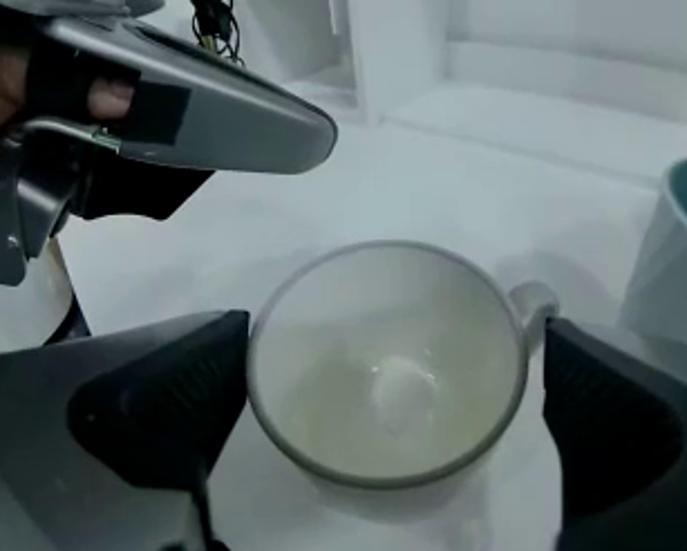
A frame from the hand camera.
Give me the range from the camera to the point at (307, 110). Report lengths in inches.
4.4 in from the camera.
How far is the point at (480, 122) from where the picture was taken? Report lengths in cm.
About 36.8 cm.
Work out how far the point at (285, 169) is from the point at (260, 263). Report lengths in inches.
It's about 6.1 in.
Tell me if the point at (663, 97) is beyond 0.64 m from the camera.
Nope
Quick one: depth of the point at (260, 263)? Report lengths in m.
Depth: 0.267 m.
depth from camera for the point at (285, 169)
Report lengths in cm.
It's 12.1 cm away.
